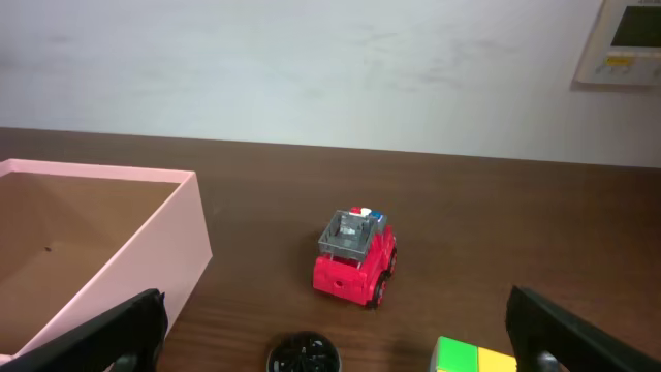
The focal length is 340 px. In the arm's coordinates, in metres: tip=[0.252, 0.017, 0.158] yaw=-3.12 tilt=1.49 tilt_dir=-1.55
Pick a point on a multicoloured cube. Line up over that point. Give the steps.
Multicoloured cube: pixel (460, 357)
Spot straight below the gripper: below the picture
Error right in the picture ≈ 0.084 m
Error up in the picture ≈ 0.064 m
Picture right, in the arm's axes = (cos(yaw), sin(yaw)) = (cos(-3.12), sin(-3.12)) = (-1.000, -0.022)
Picture up, in the arm's axes = (-sin(yaw), cos(yaw)) = (0.022, -1.000)
Move = error right · picture right + error up · picture up = 0.084 · (-1.000, -0.022) + 0.064 · (0.022, -1.000) = (-0.083, -0.066) m
New position = tip + move = (0.252, 0.017) + (-0.083, -0.066) = (0.169, -0.049) m
Distance to move = √((-0.083)² + (-0.066)²) = 0.106 m
Lined up before moving (within 0.02 m)? 0.106 ≥ 0.02, so no
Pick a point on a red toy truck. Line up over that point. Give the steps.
Red toy truck: pixel (354, 267)
Spot straight below the gripper: below the picture
Error right in the picture ≈ 0.023 m
Error up in the picture ≈ 0.140 m
Picture right, in the arm's axes = (cos(yaw), sin(yaw)) = (cos(-3.12), sin(-3.12)) = (-1.000, -0.022)
Picture up, in the arm's axes = (-sin(yaw), cos(yaw)) = (0.022, -1.000)
Move = error right · picture right + error up · picture up = 0.023 · (-1.000, -0.022) + 0.140 · (0.022, -1.000) = (-0.020, -0.141) m
New position = tip + move = (0.252, 0.017) + (-0.020, -0.141) = (0.232, -0.124) m
Distance to move = √((-0.020)² + (-0.141)²) = 0.142 m
Lined up before moving (within 0.02 m)? 0.142 ≥ 0.02, so no
